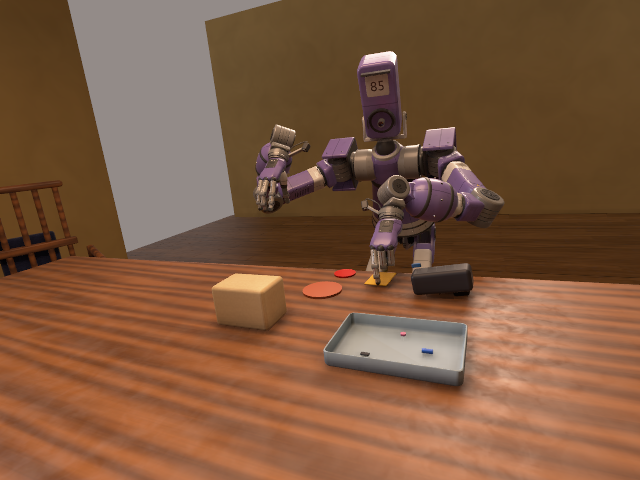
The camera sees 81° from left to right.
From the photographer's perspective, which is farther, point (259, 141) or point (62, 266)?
point (259, 141)

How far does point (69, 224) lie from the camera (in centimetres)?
342.5

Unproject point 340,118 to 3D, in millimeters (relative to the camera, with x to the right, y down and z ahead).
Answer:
(284, -1685, 5213)

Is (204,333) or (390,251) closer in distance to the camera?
(204,333)

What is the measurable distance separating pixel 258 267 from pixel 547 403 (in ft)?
2.802

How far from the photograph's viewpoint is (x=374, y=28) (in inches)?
186.47

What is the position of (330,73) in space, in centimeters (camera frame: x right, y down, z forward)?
(14.2, -225.9, 510.1)

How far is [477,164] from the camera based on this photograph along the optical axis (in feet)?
15.403

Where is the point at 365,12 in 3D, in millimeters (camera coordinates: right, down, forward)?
(572, -2861, 4727)

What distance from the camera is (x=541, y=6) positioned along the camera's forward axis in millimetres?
4036

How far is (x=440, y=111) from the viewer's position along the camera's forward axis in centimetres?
469.7

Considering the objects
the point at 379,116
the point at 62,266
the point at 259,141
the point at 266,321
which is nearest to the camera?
the point at 266,321

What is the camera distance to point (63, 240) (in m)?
2.062

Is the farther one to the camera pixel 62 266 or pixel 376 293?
pixel 62 266

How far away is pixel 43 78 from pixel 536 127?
4995 mm

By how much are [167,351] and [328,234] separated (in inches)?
153.44

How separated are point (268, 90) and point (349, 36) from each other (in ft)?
4.528

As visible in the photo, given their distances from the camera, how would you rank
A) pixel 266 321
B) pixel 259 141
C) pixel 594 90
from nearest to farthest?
pixel 266 321
pixel 594 90
pixel 259 141

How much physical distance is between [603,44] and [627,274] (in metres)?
2.734

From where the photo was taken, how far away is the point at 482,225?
1072mm

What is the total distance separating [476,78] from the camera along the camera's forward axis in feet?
14.600

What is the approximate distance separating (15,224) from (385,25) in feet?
14.629

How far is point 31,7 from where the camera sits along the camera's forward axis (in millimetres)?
3112
